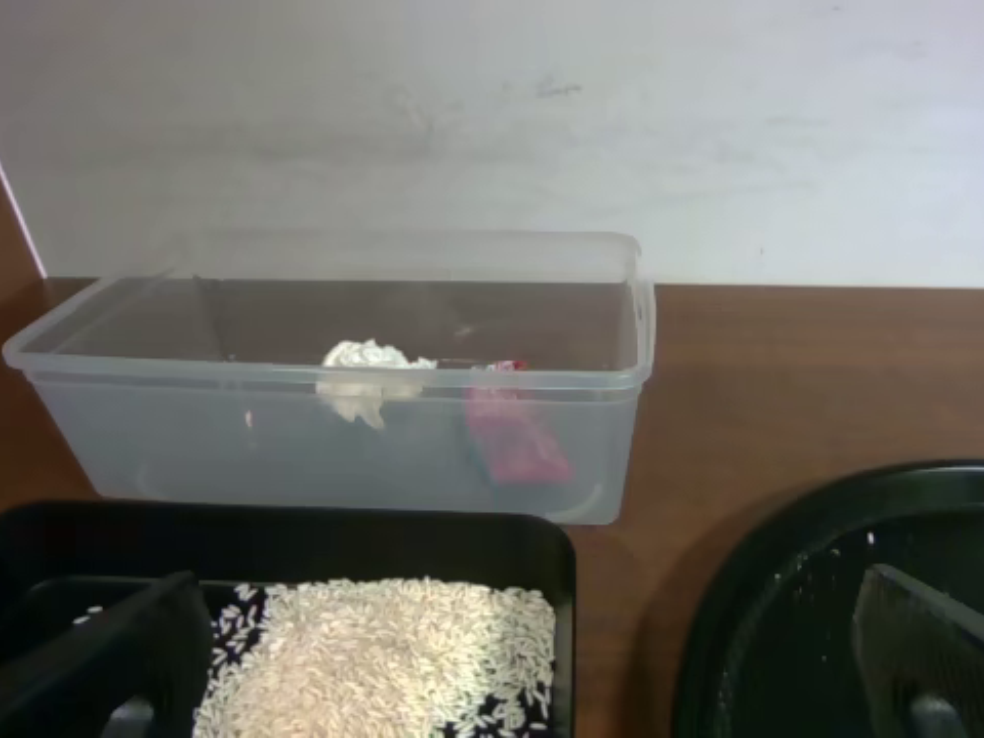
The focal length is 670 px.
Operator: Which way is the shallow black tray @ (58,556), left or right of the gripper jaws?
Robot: I'd say left.
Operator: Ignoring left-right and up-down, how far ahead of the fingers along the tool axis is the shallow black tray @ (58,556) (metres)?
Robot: Estimated 0.172 metres.
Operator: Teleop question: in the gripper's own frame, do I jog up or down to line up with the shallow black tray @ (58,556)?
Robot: It's down in the gripper's frame.
